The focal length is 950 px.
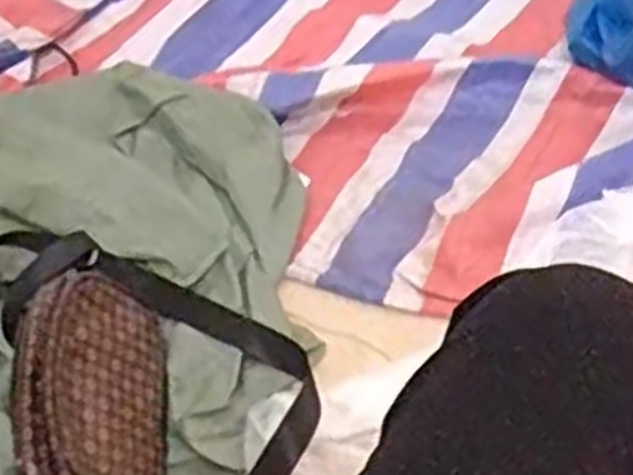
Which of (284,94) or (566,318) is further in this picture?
(284,94)

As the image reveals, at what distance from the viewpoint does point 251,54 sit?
4.512 feet

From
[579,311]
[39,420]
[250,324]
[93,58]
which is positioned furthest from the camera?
[93,58]

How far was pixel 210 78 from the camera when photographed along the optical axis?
1.228 m

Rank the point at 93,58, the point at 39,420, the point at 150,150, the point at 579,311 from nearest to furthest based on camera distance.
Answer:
1. the point at 579,311
2. the point at 39,420
3. the point at 150,150
4. the point at 93,58

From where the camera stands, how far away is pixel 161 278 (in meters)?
1.003

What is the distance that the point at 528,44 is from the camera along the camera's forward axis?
129.0 cm

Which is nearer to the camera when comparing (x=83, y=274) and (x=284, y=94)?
(x=83, y=274)

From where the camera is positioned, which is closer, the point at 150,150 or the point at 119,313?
the point at 119,313

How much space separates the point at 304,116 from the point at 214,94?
0.370 ft

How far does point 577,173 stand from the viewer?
1067mm

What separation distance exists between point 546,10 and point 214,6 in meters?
0.466

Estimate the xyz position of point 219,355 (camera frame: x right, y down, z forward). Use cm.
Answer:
(-9.3, 11.6, 96.4)

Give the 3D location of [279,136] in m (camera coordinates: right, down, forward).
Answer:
(-0.044, -0.124, 1.192)

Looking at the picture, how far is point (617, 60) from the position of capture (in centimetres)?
113.1

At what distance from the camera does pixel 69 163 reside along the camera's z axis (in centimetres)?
105.6

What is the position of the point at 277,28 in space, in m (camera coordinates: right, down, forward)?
(-0.054, -0.303, 1.400)

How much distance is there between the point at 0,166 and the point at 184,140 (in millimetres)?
207

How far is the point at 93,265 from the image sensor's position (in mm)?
912

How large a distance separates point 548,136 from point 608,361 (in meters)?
0.780

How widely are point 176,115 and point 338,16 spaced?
1.037ft

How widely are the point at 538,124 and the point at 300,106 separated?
302mm

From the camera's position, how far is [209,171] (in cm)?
115.0
